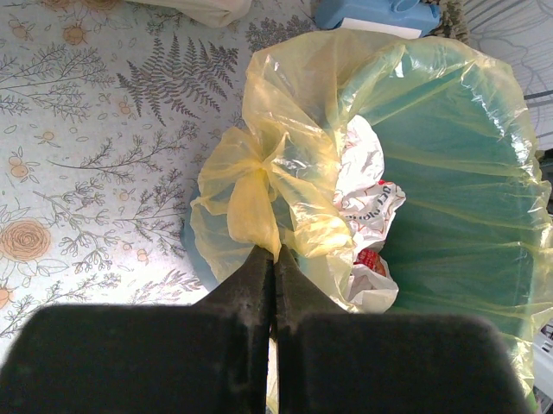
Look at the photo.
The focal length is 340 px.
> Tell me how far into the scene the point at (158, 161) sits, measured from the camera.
Maybe 38.6 centimeters.
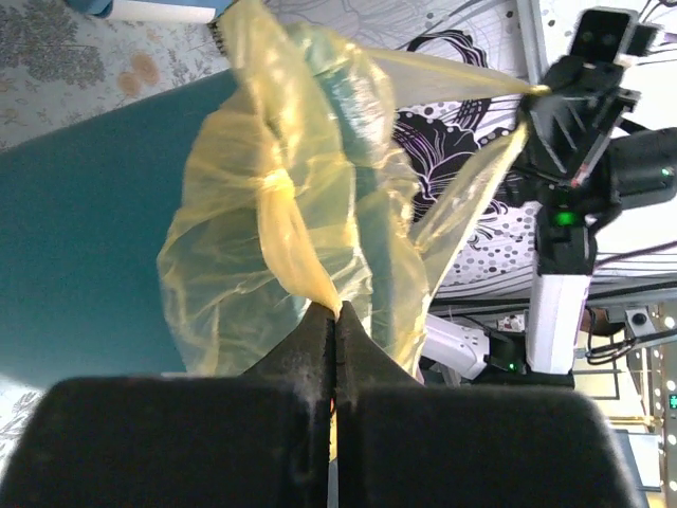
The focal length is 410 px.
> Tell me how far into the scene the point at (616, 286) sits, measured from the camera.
Maybe 81.8 centimeters.
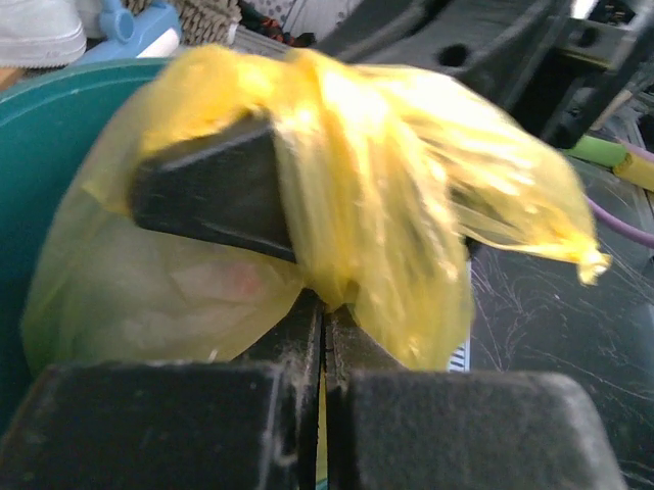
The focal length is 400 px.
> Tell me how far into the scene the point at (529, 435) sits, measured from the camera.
Maybe 3.1 centimeters.
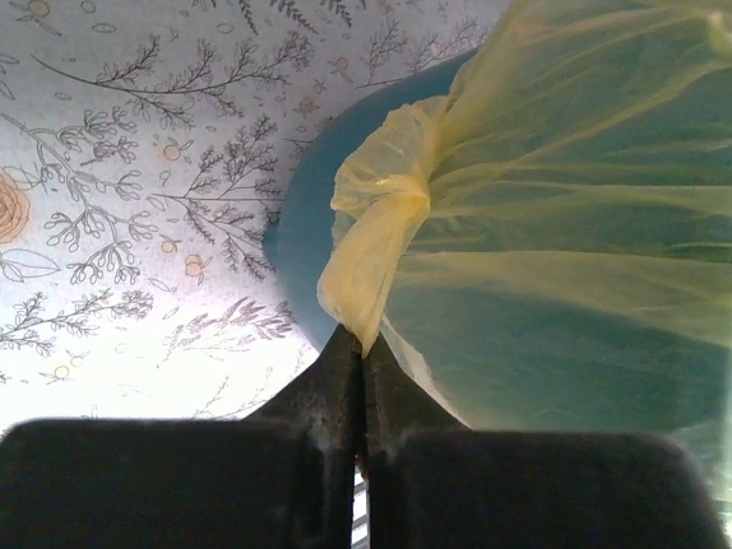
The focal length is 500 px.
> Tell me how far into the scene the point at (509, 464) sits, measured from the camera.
Maybe 3.3 centimeters.
